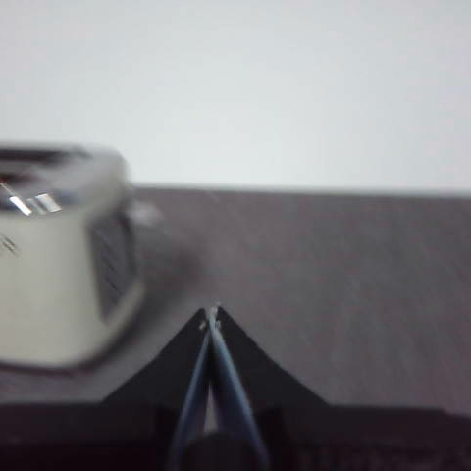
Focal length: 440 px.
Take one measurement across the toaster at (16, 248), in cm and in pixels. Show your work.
Physical span ≈ 20.2 cm
Edges: (16, 148), (17, 363)
Span in the image = √((17 − 16)² + (363 − 148)²) = 215 px
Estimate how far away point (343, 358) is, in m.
0.41
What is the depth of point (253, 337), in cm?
44.5
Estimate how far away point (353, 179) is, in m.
0.75
